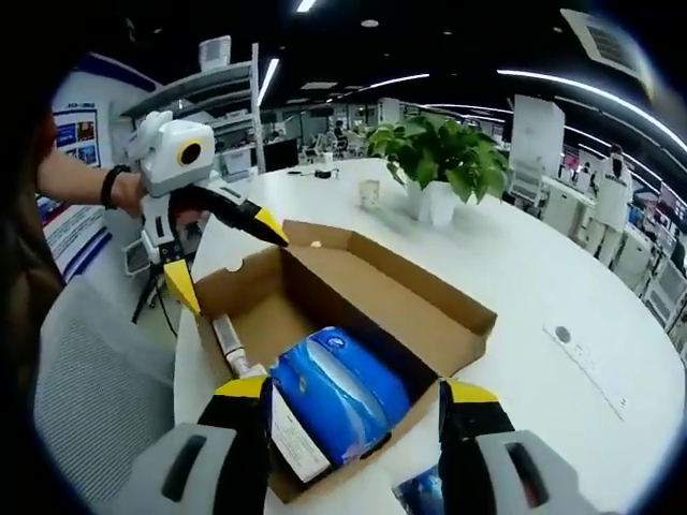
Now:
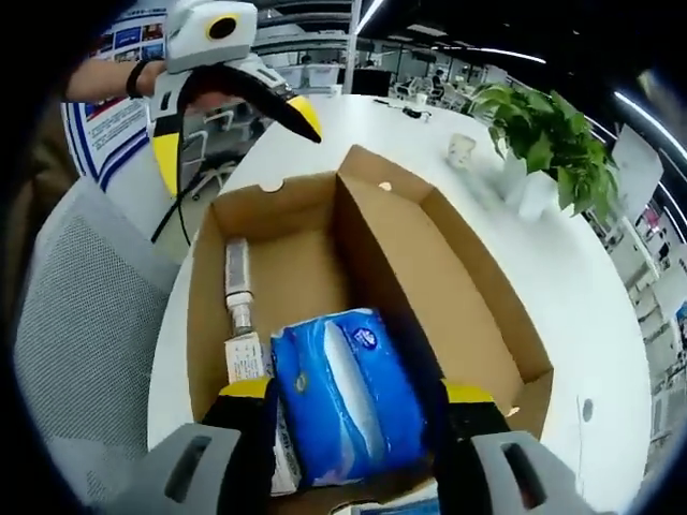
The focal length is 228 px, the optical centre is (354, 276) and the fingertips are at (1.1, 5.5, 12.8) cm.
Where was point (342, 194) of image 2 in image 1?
[288, 258]
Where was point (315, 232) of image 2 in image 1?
[275, 294]
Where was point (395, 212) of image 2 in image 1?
[332, 261]
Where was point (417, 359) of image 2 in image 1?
[376, 341]
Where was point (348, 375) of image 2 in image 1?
[333, 367]
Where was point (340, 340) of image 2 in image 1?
[319, 348]
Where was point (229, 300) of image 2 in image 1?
[228, 358]
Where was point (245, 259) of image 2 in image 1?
[230, 326]
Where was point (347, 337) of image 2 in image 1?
[323, 345]
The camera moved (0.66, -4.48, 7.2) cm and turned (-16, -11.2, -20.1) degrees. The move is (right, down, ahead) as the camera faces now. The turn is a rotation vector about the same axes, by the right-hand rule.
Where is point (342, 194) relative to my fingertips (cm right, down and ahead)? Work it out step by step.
In image 1: (288, 258)
Lens distortion: too large to triangulate
Estimated depth ~ 23.6 cm
Right of the camera ~ -1.3 cm
Down from the camera ~ -8.9 cm
Offset = (right, down, depth) - fingertips = (-1.3, -8.9, 23.6) - (1.1, 5.5, 12.8) = (-2.4, -14.4, 10.8) cm
Would the fingertips close on that exact spot? no
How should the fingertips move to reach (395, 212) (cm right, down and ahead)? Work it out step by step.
In image 1: (332, 261)
Lens distortion: too large to triangulate
Estimated depth ~ 24.7 cm
Right of the camera ~ 4.6 cm
Down from the camera ~ -7.2 cm
Offset = (right, down, depth) - fingertips = (4.6, -7.2, 24.7) - (1.1, 5.5, 12.8) = (3.5, -12.7, 11.9) cm
Would the fingertips close on that exact spot? no
